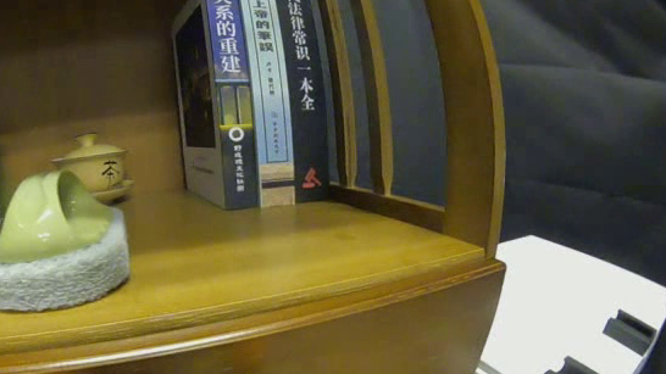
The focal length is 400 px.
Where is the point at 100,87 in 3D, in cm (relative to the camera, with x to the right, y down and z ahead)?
(-26.7, -15.7, 42.2)

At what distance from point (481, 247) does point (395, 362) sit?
0.10 metres

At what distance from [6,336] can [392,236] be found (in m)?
0.22

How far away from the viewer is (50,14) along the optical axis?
1.233 ft

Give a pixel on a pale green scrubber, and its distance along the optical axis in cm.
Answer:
[54,247], 13.4 cm

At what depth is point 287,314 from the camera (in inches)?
5.93

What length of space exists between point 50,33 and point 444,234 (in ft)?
1.63

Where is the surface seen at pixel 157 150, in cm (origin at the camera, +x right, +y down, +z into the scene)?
(-21.4, -5.9, 47.0)

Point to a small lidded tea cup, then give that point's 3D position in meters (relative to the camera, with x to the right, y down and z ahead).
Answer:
[94, 166], at (-0.233, -0.033, 0.351)

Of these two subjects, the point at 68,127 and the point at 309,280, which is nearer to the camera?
the point at 309,280

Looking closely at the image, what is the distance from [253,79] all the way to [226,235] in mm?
166

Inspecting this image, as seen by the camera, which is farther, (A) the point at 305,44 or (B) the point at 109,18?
(B) the point at 109,18

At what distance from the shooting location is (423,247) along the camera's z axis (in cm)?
23.6

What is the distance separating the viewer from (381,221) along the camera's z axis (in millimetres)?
304

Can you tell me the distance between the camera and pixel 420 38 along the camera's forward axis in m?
1.06

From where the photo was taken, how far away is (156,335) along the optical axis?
4.89 inches

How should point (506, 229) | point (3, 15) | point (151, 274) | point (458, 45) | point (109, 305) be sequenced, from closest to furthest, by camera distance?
point (109, 305), point (151, 274), point (458, 45), point (3, 15), point (506, 229)

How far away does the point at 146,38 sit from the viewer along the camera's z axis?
0.45 metres

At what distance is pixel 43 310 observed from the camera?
124 millimetres
